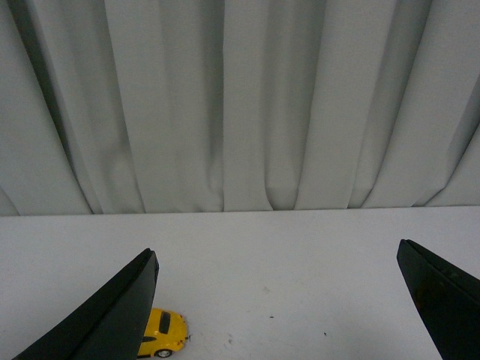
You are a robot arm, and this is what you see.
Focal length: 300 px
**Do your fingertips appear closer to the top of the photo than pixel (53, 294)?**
Yes.

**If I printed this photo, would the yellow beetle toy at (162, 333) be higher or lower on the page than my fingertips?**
The yellow beetle toy at (162, 333) is lower in the photo.

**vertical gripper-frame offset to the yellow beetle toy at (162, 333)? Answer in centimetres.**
Shift 22.9 centimeters down to line up.

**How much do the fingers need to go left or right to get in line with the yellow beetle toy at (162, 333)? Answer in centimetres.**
Just about 9.2 centimeters left.

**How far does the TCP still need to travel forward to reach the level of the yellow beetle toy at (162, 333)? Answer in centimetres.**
Something like 11.9 centimeters.

